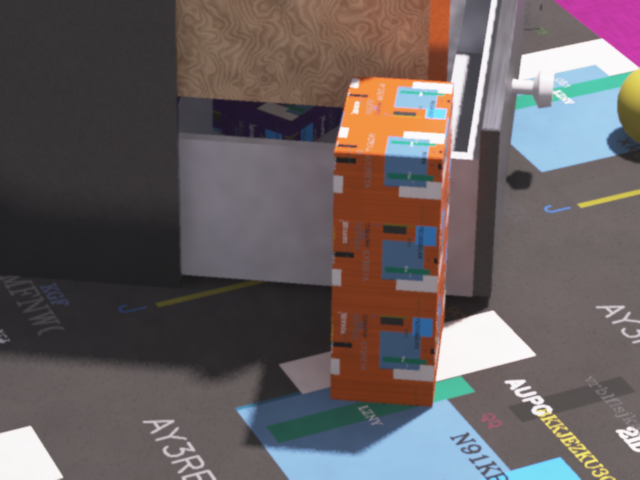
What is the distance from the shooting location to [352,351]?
4.904 feet

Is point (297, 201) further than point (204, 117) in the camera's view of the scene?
No

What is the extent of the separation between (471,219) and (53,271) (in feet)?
0.913

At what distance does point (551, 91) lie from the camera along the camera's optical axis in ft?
5.615

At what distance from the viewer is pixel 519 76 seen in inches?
74.42

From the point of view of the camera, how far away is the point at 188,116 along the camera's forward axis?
1.812 m

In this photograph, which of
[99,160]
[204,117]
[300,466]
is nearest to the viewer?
[300,466]

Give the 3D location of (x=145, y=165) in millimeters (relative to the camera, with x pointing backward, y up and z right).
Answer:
(-1579, 47, -111)

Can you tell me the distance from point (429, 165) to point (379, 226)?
51mm

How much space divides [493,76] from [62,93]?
27.8 cm

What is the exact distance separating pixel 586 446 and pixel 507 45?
0.999ft

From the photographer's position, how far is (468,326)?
158.8cm

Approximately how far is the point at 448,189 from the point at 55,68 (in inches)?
10.15

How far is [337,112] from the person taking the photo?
179.3cm

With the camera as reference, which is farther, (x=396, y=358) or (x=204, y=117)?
(x=204, y=117)

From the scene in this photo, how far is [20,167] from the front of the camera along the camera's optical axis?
159.1 cm

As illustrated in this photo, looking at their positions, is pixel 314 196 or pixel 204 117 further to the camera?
pixel 204 117

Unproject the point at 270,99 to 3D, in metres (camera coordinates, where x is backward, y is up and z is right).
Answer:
(-1.554, 0.088, -0.031)

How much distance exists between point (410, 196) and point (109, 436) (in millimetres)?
232

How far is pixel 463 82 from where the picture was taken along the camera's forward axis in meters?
1.863

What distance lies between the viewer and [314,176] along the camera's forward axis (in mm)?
1578

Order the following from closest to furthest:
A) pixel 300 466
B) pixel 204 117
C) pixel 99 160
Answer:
pixel 300 466 → pixel 99 160 → pixel 204 117

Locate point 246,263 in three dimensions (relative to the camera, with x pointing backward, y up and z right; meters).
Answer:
(-1.618, -0.015, -0.048)
